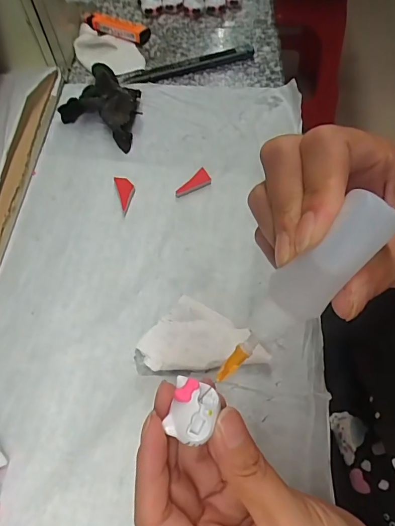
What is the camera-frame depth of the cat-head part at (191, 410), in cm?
16.6
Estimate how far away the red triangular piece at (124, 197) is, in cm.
34.3
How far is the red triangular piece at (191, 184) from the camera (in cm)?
34.2
